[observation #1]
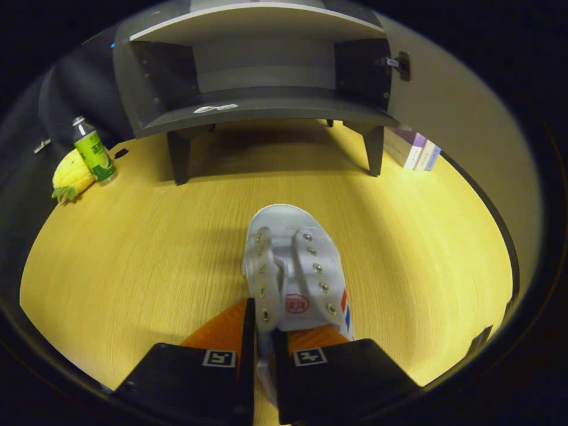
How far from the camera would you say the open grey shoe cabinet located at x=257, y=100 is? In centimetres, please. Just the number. 23.1
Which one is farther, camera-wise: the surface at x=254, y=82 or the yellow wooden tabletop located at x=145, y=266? surface at x=254, y=82
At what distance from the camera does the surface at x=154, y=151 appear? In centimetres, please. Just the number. 37.0
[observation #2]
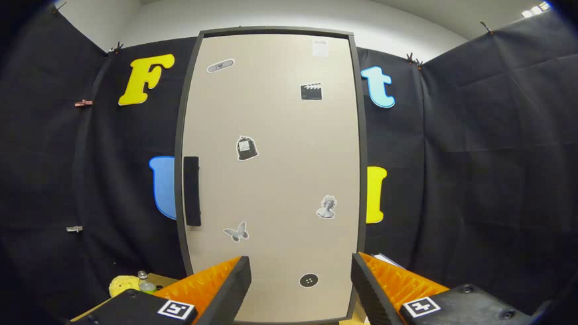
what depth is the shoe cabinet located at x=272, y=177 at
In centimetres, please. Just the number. 40.4
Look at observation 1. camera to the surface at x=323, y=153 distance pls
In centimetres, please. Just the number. 33.5
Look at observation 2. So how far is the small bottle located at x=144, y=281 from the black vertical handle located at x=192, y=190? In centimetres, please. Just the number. 45.4
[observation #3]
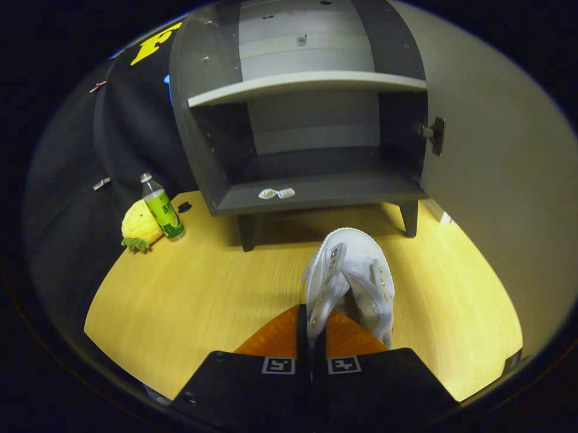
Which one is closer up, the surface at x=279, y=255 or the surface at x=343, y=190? surface at x=343, y=190
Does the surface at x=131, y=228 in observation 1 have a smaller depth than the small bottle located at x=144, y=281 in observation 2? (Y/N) Y
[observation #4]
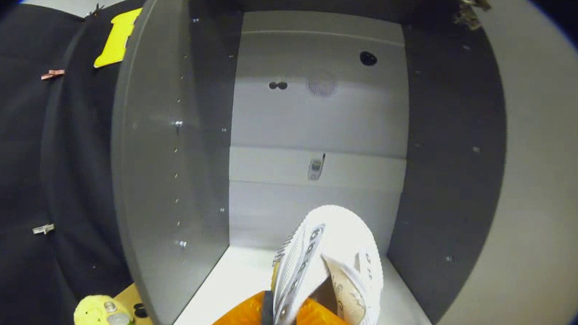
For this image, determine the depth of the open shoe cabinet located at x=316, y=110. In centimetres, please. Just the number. 43.5
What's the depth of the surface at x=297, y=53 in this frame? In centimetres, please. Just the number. 42.6
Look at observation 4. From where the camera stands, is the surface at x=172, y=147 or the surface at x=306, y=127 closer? surface at x=172, y=147
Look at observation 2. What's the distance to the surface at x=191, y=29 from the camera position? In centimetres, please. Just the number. 89.7
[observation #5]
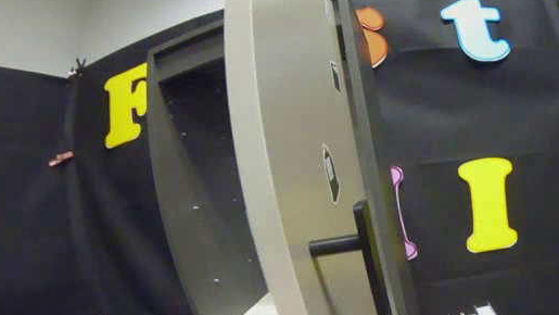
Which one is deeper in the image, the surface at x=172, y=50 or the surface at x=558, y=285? surface at x=558, y=285
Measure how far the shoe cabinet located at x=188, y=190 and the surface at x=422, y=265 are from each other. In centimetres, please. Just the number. 64.9
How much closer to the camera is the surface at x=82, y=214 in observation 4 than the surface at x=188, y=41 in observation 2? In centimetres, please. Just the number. 31.5
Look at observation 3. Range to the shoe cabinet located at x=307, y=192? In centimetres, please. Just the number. 30.4
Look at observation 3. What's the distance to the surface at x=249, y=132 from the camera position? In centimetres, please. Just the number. 46.1
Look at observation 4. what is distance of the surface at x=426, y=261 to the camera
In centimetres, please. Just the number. 28.8
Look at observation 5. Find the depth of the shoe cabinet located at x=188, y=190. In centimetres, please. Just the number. 65.8
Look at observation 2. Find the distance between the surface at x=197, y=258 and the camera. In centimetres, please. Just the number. 38.0
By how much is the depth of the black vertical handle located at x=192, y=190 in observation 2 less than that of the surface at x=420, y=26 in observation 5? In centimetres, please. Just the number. 53.3
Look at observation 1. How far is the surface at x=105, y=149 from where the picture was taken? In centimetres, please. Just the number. 25.3
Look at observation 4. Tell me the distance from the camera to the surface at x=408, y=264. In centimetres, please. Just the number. 33.9
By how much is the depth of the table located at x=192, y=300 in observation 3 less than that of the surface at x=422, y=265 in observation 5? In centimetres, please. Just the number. 56.9
